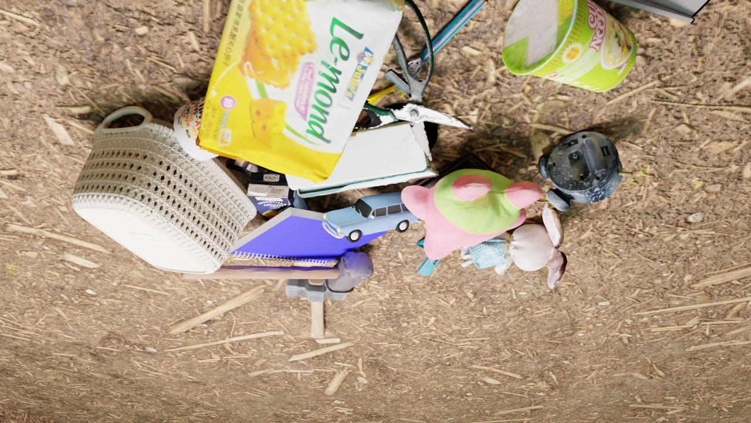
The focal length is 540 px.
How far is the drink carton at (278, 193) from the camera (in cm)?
81.8
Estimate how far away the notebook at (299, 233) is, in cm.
89.8
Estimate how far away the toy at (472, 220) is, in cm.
77.1
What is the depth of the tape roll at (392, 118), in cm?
72.0
